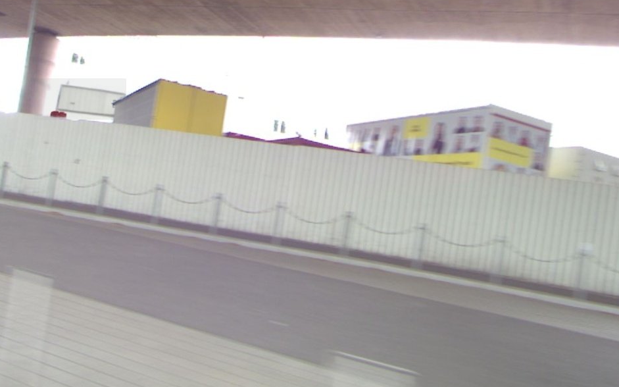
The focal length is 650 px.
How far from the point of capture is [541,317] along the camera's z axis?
10.5 metres

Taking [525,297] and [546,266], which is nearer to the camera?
[525,297]

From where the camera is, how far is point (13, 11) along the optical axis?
121 ft

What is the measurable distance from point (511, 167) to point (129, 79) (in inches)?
2399

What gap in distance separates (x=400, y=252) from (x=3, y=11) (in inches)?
1216

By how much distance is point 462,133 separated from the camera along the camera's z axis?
62.2 feet

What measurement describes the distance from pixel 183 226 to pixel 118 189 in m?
3.33

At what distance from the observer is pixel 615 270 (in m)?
16.0

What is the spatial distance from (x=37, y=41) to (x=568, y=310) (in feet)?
121

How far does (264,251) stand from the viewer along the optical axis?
538 inches

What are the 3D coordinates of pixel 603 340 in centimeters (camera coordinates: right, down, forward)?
(405, 196, 932)

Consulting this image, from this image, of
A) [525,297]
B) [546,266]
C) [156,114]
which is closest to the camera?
[525,297]

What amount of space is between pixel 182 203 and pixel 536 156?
10.3m

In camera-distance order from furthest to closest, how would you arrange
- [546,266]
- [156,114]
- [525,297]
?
[156,114], [546,266], [525,297]

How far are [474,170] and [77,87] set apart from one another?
64422mm

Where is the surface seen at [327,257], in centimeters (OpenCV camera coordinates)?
(35, 128, 1347)

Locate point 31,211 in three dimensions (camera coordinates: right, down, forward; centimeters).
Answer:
(-666, 42, 1511)

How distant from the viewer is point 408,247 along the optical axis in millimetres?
17197

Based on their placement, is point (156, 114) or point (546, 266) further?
point (156, 114)

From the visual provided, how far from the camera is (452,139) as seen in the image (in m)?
19.2

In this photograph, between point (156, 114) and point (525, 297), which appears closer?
point (525, 297)

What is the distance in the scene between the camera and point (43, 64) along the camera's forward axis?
39572mm

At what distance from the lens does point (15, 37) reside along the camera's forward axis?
43.8 meters
